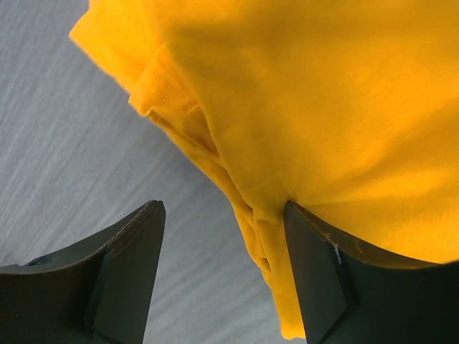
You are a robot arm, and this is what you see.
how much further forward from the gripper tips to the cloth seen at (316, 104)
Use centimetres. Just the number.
3.0
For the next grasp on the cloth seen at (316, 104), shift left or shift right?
right
